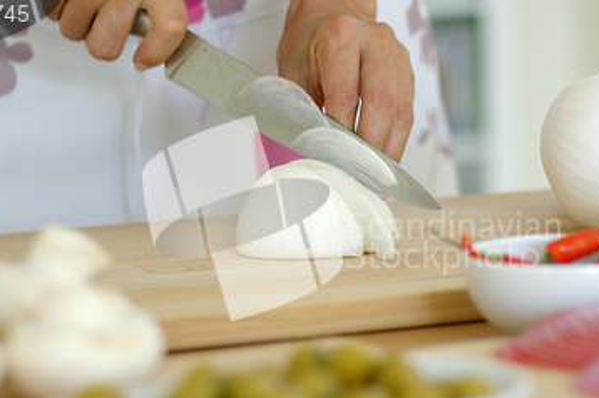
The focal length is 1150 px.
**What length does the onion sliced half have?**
Approximately 9.6 cm.

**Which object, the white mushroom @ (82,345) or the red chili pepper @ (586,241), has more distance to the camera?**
The red chili pepper is the farther one.

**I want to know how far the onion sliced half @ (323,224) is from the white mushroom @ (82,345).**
About 25.8 cm, straight-line.

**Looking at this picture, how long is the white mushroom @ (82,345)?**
Around 6.4 cm long.

